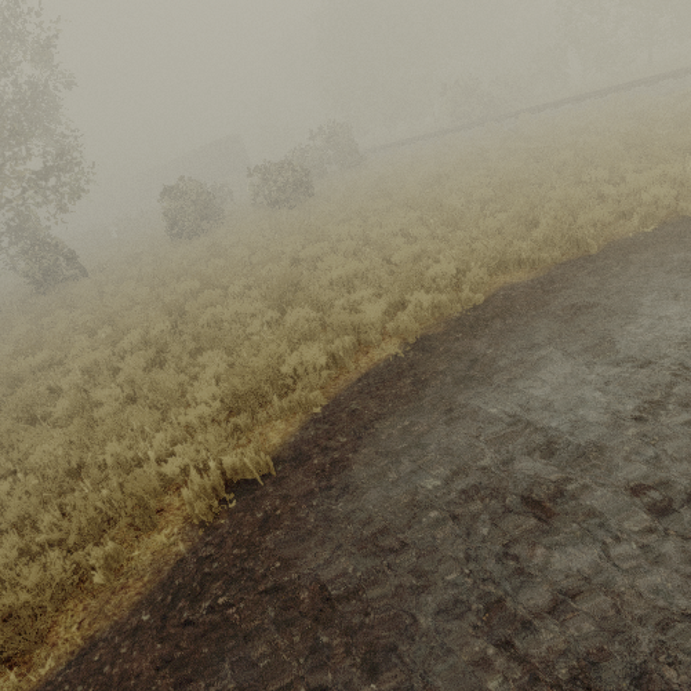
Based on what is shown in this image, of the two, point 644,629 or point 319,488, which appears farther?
point 319,488

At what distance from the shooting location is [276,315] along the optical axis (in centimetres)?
869

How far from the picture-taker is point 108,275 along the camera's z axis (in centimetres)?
1714

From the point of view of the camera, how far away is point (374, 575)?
12.3ft

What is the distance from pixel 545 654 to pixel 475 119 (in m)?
31.9

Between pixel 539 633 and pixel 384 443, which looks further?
pixel 384 443

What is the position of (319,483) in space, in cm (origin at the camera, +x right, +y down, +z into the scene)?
(-29, 142, 477)

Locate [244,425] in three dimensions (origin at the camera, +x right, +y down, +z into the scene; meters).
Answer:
(-1.35, 1.03, 5.88)

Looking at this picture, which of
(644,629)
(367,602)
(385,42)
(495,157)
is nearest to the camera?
(644,629)

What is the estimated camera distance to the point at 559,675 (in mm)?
2920

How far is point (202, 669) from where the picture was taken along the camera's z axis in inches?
136

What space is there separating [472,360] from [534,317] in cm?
130

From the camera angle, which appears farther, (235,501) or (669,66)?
(669,66)

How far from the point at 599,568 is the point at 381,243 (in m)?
8.77

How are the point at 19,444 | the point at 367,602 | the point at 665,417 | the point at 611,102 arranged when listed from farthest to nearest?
the point at 611,102
the point at 19,444
the point at 665,417
the point at 367,602

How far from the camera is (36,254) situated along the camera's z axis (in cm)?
1807

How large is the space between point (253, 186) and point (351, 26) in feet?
76.6

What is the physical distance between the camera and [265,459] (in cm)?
503

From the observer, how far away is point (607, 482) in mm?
3962

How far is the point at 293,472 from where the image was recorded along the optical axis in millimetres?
5025

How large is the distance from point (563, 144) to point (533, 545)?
1576 centimetres
